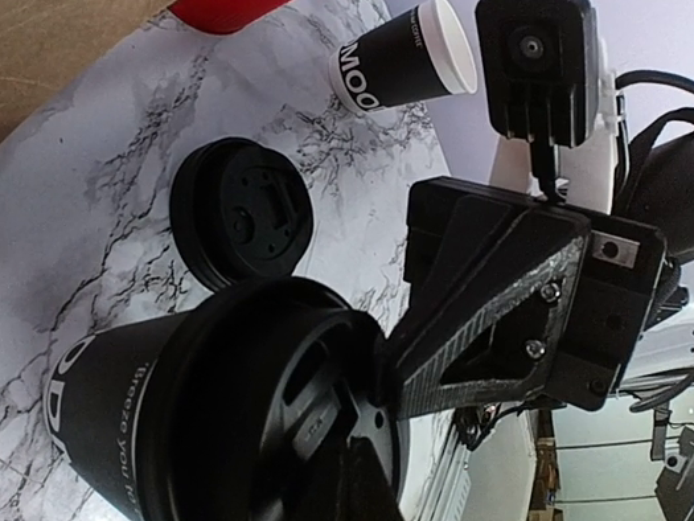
A hand sweeping in sideways from the left side of the frame would come level with which one first, the cup or the black lid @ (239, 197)? Format: JSON -> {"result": "the black lid"}
With the camera held level facing north, which way from centre lies the black lid, east or west? Format: JSON -> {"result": "west"}
Which sideways error, left or right from the camera's view, does the cup have when the gripper is the reference? Format: JSON -> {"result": "right"}
A caption banner slides in from one edge of the photo. From which edge, bottom or top, must it come to cover the cup before the black lid? Format: JSON -> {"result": "top"}
